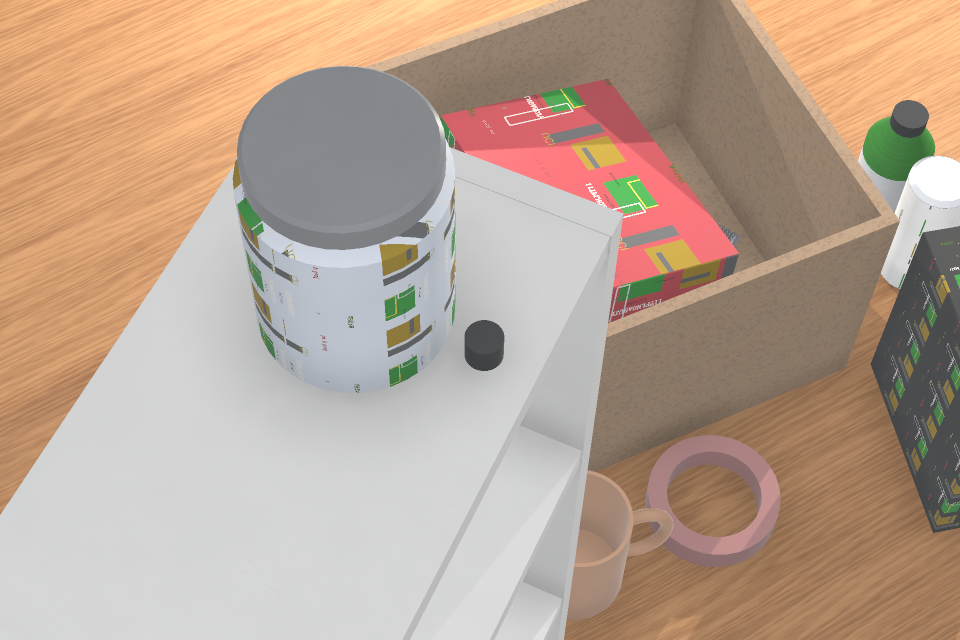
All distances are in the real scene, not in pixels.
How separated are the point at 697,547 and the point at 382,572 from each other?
0.72 m

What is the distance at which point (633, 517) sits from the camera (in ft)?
4.40

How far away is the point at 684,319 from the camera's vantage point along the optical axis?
1303 millimetres

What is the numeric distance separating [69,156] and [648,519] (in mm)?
648

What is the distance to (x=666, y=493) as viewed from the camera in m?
1.42

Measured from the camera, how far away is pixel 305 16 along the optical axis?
1713 millimetres

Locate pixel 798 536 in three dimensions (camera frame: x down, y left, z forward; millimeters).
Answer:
(174, -257, 1432)

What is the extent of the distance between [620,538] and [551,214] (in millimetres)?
619

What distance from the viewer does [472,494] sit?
2.410ft

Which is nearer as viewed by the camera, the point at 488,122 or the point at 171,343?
the point at 171,343

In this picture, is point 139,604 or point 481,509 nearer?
point 139,604

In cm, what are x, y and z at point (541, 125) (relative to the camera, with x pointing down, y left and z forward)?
(-15.7, -5.0, 143.1)

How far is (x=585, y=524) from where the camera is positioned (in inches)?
55.91

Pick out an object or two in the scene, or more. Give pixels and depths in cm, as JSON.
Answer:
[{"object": "jar", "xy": [348, 227], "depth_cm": 65.6}, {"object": "can", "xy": [923, 211], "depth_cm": 145.6}]

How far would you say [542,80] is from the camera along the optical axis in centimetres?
150.0

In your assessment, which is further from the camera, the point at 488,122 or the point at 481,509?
the point at 488,122

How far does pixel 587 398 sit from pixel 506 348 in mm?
169

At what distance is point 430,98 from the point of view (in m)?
1.45
